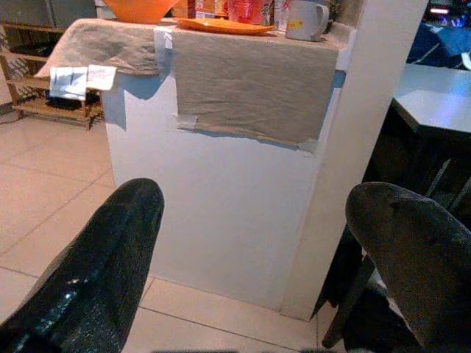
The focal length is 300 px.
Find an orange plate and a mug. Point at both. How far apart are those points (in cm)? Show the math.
Orange plate: pixel (207, 25), depth ≈ 59.7 cm
Mug: pixel (307, 16), depth ≈ 61.9 cm
Difference across the image ≈ 21.2 cm
Depth difference = 61.9 - 59.7 = 2.2 cm
Total distance = √(difference across the image² + depth difference²) = √(21.2² + 2.2²) = 21.3 cm
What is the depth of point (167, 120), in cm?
71.5
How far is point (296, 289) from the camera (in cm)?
88.3
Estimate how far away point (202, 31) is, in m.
0.606
